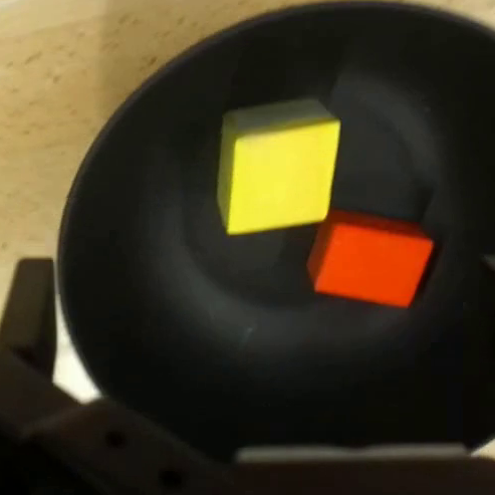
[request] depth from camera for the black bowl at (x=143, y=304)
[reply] 27.9 cm
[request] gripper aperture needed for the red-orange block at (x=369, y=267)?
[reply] 4.2 cm
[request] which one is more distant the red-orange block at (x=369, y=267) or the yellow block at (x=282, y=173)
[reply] the red-orange block
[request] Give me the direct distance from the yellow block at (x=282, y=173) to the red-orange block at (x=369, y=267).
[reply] 6.2 cm
